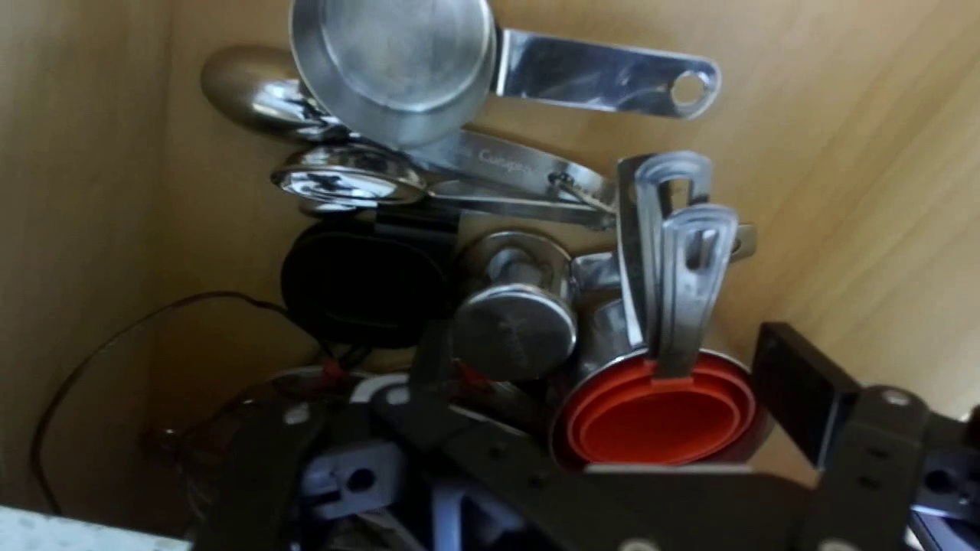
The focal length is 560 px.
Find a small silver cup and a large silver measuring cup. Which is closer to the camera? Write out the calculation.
Small silver cup: pixel (515, 328), depth ≈ 20.4 cm
Large silver measuring cup: pixel (406, 53), depth ≈ 17.4 cm
Depths: 17.4 < 20.4
Answer: large silver measuring cup
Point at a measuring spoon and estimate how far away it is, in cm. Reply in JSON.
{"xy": [662, 428], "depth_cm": 22.0}
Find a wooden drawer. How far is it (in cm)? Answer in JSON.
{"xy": [857, 176], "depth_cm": 19.8}
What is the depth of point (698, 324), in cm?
17.4
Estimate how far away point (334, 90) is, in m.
0.17
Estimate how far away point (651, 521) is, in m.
0.08
